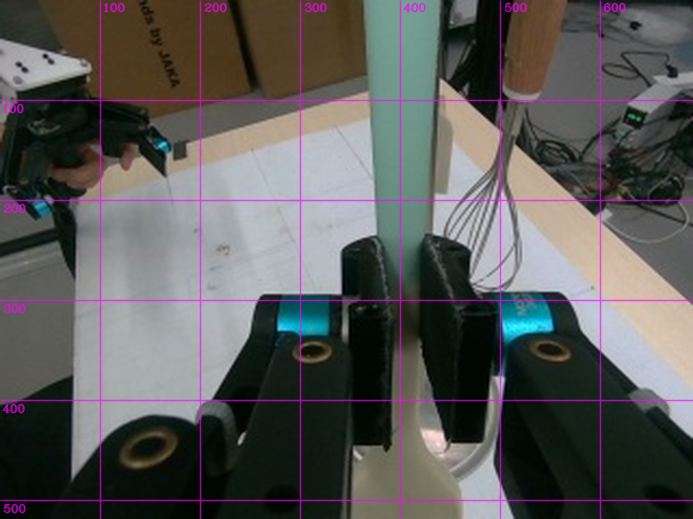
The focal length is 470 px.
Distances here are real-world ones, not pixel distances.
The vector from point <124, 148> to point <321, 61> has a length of 1.69 meters.
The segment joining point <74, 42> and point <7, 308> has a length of 0.98 meters.
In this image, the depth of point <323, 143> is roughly 0.67 meters.
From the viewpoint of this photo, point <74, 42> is 1.70 meters away.
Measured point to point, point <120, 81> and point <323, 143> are 1.55 meters apart.
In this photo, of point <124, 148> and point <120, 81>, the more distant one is point <120, 81>.
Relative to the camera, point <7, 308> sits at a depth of 1.37 meters.
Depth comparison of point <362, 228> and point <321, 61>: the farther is point <321, 61>.
